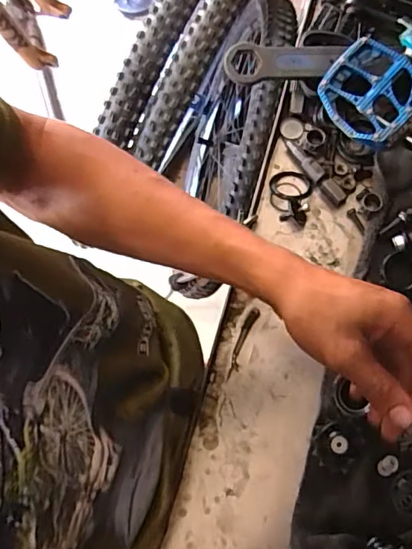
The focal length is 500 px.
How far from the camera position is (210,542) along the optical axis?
494 millimetres

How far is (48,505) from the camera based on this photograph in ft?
1.003

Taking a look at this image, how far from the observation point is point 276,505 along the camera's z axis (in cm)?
49.5

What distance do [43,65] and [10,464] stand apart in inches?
44.16

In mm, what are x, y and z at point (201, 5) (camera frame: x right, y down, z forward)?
(0, -460, 832)

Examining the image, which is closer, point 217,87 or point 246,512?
point 246,512

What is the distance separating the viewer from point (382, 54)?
510mm

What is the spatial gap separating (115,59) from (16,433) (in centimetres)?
176.8

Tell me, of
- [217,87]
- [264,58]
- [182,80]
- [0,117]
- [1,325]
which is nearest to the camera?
[1,325]

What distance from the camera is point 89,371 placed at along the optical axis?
0.377 meters

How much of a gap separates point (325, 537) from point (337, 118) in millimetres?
418

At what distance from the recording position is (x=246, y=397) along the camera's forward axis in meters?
0.515

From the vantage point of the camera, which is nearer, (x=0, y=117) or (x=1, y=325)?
(x=1, y=325)

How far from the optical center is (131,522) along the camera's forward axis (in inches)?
16.02

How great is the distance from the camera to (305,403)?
50.5 centimetres

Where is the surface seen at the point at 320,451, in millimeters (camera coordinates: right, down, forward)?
(116, 168, 487)

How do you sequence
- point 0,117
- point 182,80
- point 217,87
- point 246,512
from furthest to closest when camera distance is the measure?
point 217,87, point 182,80, point 246,512, point 0,117

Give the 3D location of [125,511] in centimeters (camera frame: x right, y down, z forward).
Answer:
(-5.2, 17.0, 40.0)

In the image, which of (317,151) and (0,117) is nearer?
(0,117)

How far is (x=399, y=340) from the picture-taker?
13.10 inches

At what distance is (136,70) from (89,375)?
619 millimetres

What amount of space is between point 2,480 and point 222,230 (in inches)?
7.62

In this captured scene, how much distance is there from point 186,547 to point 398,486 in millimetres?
204
